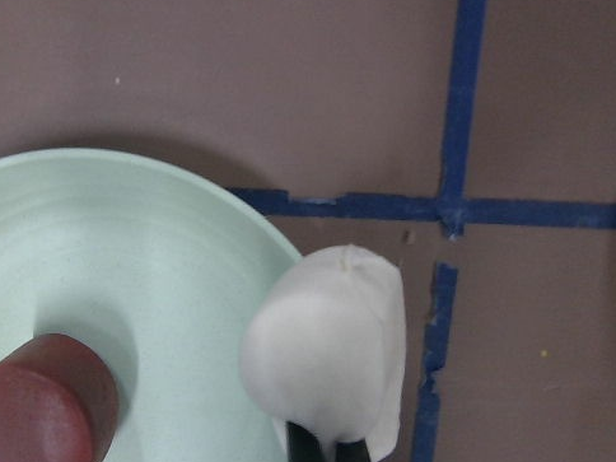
Operator: need distance point column 238, row 281 to point column 358, row 191
[centimeters] Tell me briefly.
Robot: Around 5.8 centimetres.
Operator: How far is point column 383, row 183 from where the picture was taken? [centimeters] Tell me briefly.
Robot: Depth: 22.7 centimetres.
Operator: Compute the depth of point column 238, row 281 in camera coordinates. [centimeters] Tell me briefly.
Robot: About 22.6 centimetres from the camera.
Operator: Which has more distance from the camera: point column 270, row 335 or point column 200, row 27? Tell me briefly.
Robot: Point column 200, row 27 lies farther out.
Operator: How far away from the viewer does point column 358, row 191 sit? [centimeters] Tell me briefly.
Robot: Roughly 22.7 centimetres from the viewpoint.
Operator: What's the camera depth reading for point column 493, row 120? [centimeters] Tell me briefly.
Robot: It's about 22.2 centimetres away.
Operator: Give me the range from the camera to point column 180, row 24. [centimeters] Tell me briefly.
Robot: Its depth is about 21.3 centimetres.
